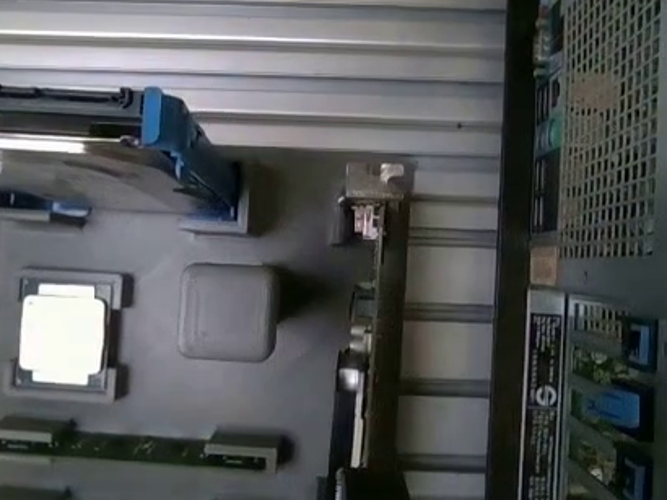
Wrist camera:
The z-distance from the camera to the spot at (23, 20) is 0.343 meters.
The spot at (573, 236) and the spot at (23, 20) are 0.303 meters apart.
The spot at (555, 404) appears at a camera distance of 0.315 meters.
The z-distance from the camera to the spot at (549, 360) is 0.315 meters.
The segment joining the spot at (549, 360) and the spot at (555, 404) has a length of 0.022 meters.
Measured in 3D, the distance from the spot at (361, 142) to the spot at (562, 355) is 0.148 meters.
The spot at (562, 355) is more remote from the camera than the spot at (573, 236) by 0.049 meters.
